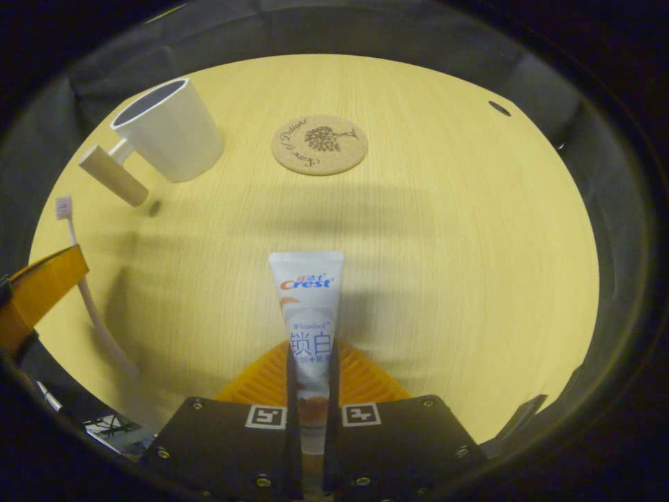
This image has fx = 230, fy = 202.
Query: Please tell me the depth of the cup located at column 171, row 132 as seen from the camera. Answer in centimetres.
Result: 11.7
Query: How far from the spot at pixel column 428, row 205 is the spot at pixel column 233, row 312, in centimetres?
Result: 19.5
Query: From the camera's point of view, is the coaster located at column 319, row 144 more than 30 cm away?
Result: no
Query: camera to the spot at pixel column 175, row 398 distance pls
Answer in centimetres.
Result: 12.6
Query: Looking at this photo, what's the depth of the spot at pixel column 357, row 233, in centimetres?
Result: 17.7
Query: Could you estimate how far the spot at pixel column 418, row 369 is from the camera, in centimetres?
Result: 14.7
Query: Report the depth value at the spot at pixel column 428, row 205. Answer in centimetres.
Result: 18.7
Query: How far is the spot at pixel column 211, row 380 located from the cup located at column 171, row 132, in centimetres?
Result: 23.5
